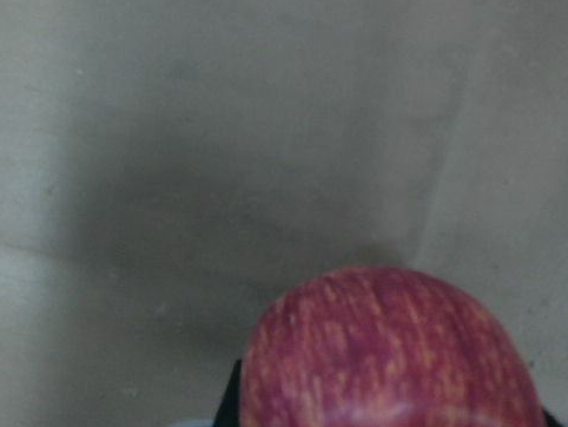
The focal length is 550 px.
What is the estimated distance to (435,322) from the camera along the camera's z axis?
117 mm

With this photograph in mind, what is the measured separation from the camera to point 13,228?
17.3cm

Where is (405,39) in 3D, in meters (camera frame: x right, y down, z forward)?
(0.033, -0.048, 0.149)

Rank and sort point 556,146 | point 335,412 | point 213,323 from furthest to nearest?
point 213,323 → point 556,146 → point 335,412

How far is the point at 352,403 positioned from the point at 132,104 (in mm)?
104

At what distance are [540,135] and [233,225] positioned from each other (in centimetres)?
9.2

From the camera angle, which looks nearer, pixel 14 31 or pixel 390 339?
pixel 390 339

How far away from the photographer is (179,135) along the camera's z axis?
0.161 m

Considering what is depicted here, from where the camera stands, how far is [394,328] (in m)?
0.115

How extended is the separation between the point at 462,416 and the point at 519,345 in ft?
0.230

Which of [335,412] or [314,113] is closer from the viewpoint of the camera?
[335,412]

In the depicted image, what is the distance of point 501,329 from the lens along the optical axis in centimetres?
12.6

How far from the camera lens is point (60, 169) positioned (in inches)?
6.59

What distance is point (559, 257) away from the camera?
15.7 centimetres

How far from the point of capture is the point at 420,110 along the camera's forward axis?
15.3cm

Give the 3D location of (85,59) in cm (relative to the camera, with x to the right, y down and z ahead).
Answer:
(-5.6, -4.3, 16.0)

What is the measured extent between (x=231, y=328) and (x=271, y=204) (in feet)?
0.136

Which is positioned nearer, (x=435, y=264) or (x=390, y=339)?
(x=390, y=339)

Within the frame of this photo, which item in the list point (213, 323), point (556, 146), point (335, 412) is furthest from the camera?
point (213, 323)

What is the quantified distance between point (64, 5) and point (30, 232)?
0.068 m

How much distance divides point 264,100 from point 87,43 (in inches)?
2.05

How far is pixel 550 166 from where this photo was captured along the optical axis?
15.2 centimetres

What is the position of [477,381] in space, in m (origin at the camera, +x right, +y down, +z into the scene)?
(0.039, 0.034, 0.109)
